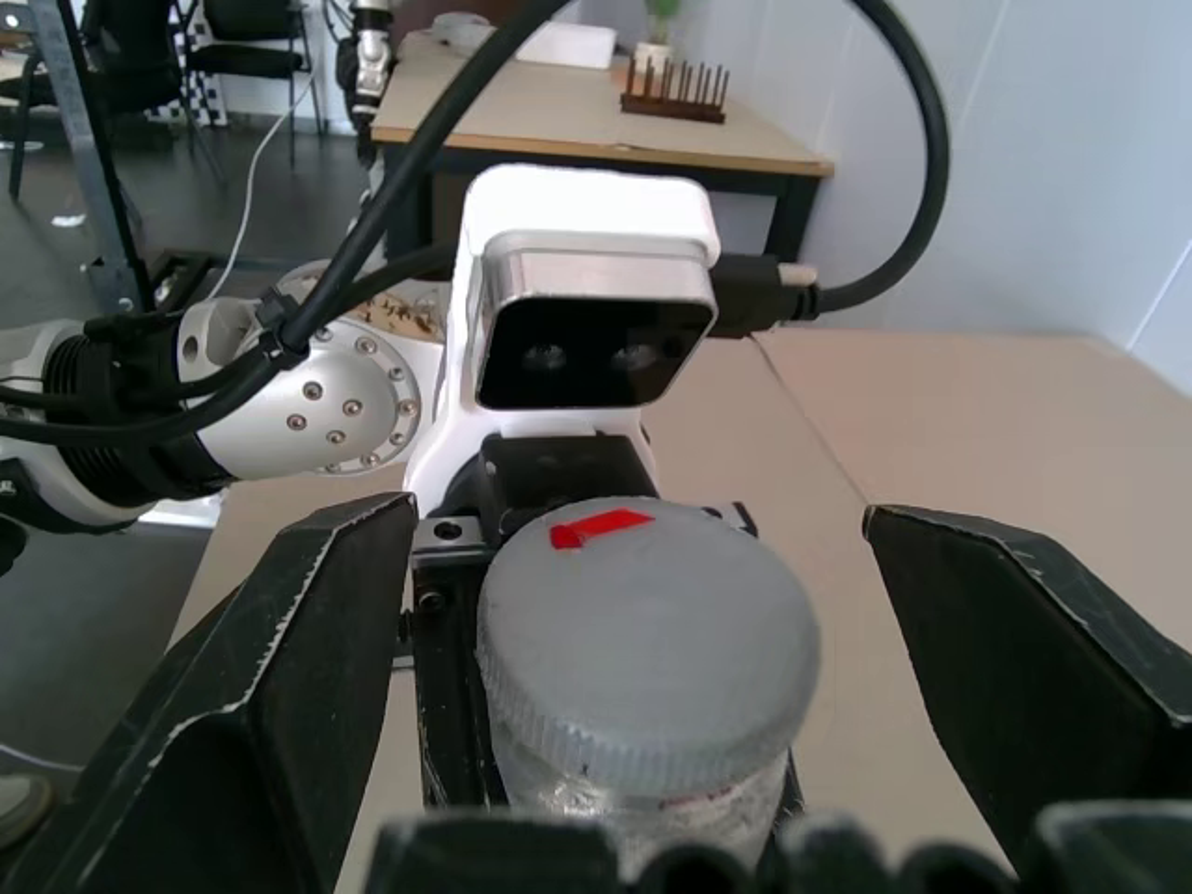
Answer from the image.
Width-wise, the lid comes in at 44 mm.
